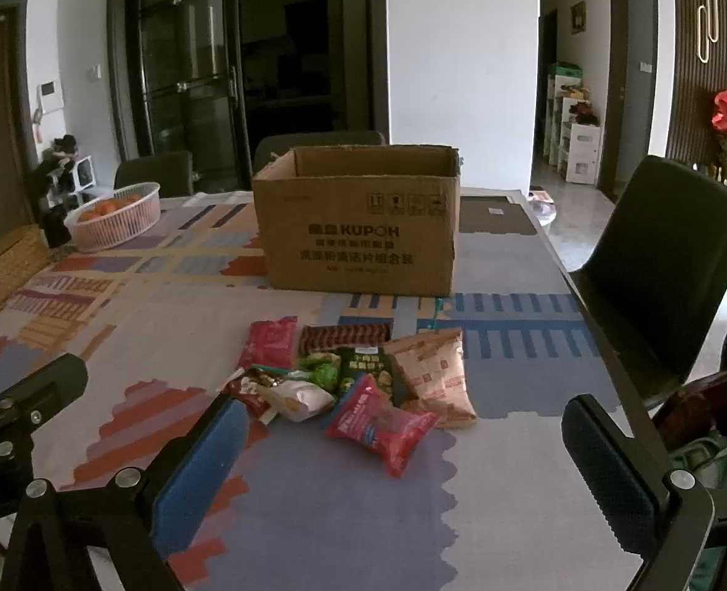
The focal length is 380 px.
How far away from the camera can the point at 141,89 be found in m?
1.66

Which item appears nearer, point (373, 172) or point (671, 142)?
point (373, 172)

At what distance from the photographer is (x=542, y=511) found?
21.7cm

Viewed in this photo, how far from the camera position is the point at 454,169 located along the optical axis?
0.41 meters

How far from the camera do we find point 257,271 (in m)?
0.55

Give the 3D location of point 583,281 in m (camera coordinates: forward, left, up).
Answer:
(0.846, -0.548, 0.032)

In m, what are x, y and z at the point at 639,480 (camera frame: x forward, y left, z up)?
(0.059, -0.057, -0.040)

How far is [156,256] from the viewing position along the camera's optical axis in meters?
0.63

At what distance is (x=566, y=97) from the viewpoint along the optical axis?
3054 millimetres

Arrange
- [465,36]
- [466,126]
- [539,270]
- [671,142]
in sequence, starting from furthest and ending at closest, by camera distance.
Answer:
1. [671,142]
2. [466,126]
3. [465,36]
4. [539,270]

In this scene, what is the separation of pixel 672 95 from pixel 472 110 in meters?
1.58

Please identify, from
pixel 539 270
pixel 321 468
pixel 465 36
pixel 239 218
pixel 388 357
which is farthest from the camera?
pixel 465 36

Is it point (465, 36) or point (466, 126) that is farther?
point (466, 126)

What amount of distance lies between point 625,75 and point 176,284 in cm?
375.2

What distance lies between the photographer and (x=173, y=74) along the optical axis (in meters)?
1.61

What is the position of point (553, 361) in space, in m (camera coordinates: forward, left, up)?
(0.342, -0.186, -0.067)

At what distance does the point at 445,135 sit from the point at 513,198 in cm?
83.4

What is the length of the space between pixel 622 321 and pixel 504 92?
1.05 m

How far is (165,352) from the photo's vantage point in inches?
15.79

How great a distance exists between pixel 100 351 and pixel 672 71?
2911mm

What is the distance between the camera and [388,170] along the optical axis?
513mm

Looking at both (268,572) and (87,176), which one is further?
(87,176)
